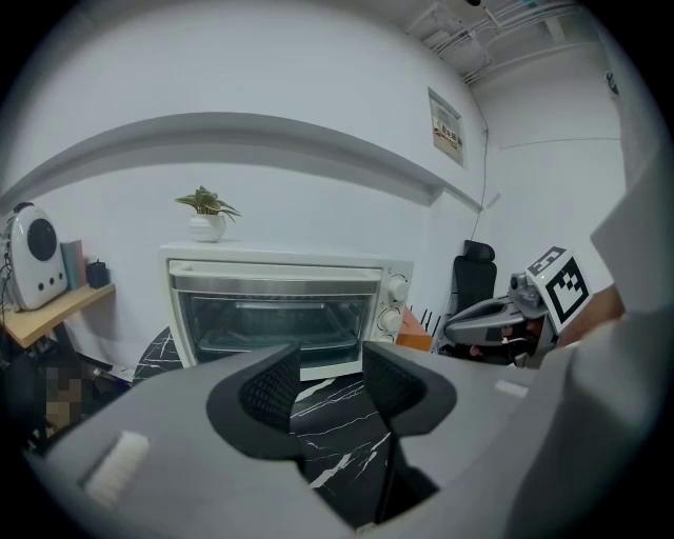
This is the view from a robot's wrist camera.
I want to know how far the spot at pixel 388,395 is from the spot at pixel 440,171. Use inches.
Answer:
roughly 46.9 inches
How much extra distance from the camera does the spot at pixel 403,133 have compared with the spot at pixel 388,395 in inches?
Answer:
roughly 23.2 inches
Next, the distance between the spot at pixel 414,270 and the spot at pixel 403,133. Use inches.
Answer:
roughly 34.5 inches
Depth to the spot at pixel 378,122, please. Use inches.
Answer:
roughly 23.8 inches
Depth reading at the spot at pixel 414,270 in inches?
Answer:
roughly 42.4 inches
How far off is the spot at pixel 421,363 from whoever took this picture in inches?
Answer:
roughly 2.6 inches
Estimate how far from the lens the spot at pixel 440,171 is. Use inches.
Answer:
roughly 31.8 inches
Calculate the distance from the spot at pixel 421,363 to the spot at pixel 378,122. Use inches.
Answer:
roughly 37.3 inches
